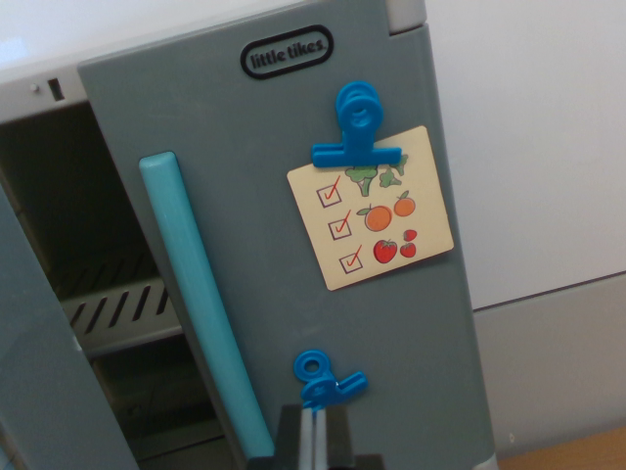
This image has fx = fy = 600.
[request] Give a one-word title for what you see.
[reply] Playtime
[request] Give the depth of the fridge door at x=294, y=245 relative to the camera. (Unit: m) Return JSON.
[reply] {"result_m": 0.337}
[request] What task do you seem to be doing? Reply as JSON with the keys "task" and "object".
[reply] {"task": "reaching towards or handling a clip on the door", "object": "lower blue clip"}
[request] How distant is the spot at pixel x=3, y=433 from the fridge door at x=294, y=245? (Unit: m) Return JSON.
[reply] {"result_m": 0.166}
[request] Which one's nearer, the spot at pixel x=564, y=169 or the spot at pixel x=165, y=61? Return JSON.
[reply] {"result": "spot at pixel x=165, y=61"}
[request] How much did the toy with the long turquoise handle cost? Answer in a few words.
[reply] Can't tell from the photo.
